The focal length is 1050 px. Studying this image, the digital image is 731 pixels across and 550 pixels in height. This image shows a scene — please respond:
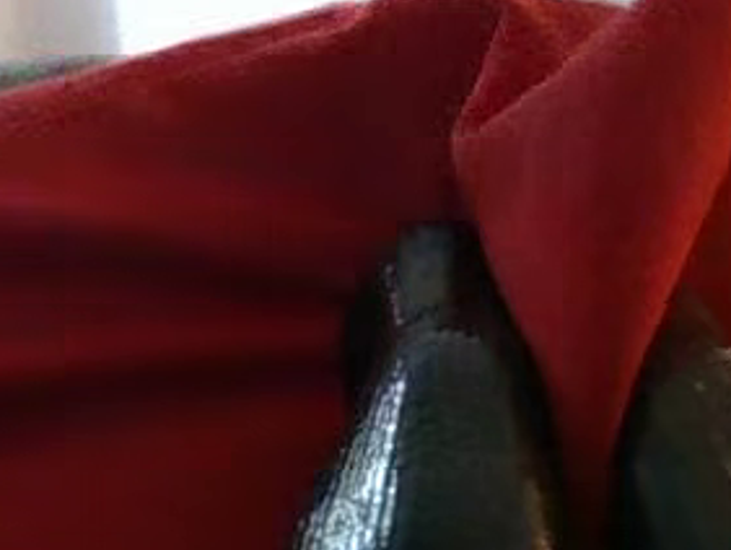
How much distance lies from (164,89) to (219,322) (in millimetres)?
24

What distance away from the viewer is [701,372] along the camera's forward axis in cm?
6.2

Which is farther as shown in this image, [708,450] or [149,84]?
[149,84]

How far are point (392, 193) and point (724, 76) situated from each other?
0.039 meters

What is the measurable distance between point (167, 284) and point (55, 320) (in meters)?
0.011

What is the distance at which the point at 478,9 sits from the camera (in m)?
0.097

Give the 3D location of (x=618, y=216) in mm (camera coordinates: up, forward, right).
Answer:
(4, 65, 16)

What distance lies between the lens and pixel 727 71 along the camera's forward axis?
6.7 centimetres

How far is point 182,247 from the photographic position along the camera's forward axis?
0.337 feet

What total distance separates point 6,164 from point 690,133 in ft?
0.230

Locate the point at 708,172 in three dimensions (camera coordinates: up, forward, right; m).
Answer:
(0.007, 0.066, 0.022)

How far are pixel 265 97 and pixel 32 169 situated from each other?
0.082ft

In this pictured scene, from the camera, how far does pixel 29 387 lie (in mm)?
101

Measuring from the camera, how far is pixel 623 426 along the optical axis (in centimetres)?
6.2

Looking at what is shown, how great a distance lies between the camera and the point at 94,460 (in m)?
0.098

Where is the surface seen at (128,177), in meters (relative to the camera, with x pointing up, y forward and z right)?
(0.010, 0.104, -0.023)

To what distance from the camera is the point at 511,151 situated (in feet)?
0.244

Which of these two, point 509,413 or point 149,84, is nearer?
point 509,413

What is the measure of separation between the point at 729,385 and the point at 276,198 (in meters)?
0.053

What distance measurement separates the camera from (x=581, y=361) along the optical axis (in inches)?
2.53
